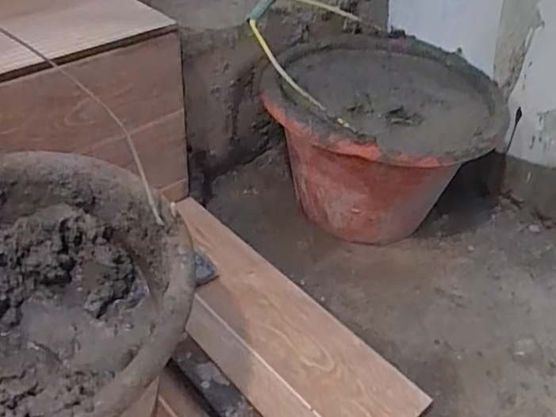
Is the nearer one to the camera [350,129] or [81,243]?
[81,243]

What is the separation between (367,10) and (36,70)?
0.53 metres

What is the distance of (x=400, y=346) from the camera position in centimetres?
64.3

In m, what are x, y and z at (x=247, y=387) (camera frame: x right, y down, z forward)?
(-0.030, 0.175, 0.549)

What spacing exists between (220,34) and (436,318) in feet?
1.45

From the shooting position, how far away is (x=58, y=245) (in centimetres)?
49.8

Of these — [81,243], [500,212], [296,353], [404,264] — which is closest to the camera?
[81,243]

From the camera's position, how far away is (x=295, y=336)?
594 millimetres

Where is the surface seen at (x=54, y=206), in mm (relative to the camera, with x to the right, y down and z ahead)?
(-205, -2, 515)

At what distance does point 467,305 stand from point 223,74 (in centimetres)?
42.6

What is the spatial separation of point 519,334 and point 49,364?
509 mm

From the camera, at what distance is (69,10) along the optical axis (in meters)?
0.61

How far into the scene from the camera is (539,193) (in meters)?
0.78

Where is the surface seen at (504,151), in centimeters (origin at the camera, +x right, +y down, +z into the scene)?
(31.8, -8.1, 78.8)

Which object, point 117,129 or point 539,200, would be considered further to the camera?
point 539,200

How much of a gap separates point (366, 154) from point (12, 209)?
1.174ft

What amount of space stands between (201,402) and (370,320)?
0.23m

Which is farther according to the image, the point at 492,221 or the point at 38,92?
the point at 492,221

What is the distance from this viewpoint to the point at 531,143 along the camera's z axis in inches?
29.51

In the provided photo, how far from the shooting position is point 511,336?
653 mm

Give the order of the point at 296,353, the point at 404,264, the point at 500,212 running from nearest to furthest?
the point at 296,353 < the point at 404,264 < the point at 500,212

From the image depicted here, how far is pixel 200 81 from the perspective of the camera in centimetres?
70.2

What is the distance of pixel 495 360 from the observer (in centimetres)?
62.9
